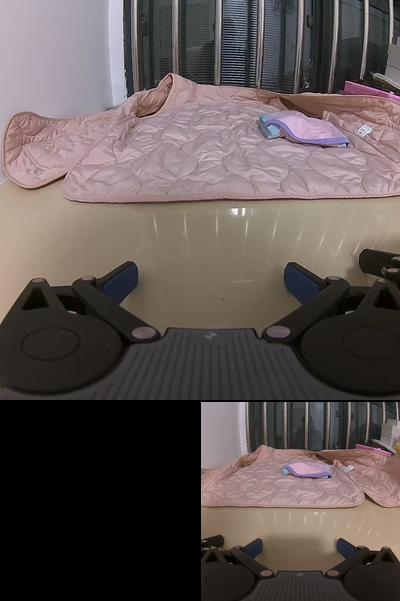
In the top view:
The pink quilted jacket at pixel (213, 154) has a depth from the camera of 310 millimetres.
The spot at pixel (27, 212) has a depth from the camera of 228 millimetres.
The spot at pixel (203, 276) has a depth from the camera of 156 millimetres.
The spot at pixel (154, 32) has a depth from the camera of 640 millimetres.
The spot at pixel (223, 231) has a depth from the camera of 195 millimetres.
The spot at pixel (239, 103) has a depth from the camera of 610 millimetres.
